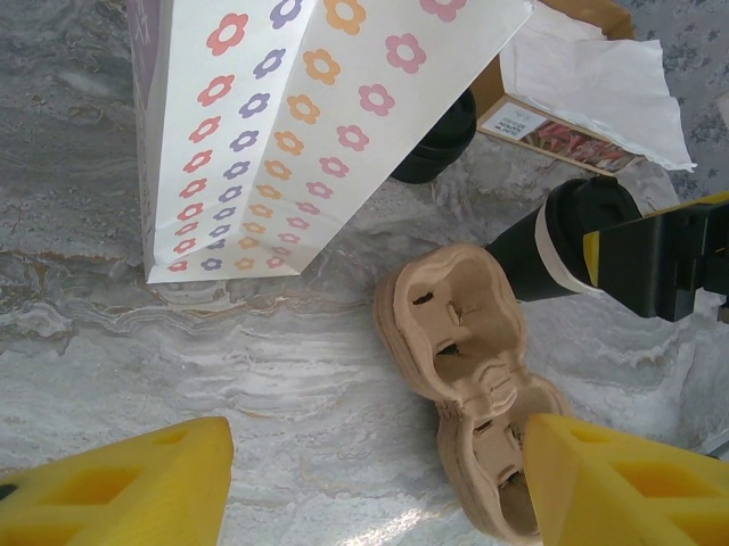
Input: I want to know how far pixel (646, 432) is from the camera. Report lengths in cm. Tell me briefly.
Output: Roughly 46.4 centimeters from the viewpoint.
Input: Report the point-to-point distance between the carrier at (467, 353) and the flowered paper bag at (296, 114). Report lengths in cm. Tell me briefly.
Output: About 23.5 centimeters.
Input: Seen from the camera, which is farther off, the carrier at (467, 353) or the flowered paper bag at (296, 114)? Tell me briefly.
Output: Looks like the carrier.
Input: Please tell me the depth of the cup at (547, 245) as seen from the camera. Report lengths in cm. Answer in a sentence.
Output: It's about 33.2 centimeters away.
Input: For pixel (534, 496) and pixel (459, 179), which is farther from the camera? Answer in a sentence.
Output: The more distant is pixel (459, 179).
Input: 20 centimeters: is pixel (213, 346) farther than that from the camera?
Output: yes
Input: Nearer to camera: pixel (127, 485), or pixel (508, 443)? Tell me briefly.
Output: Pixel (127, 485), by the look of it.
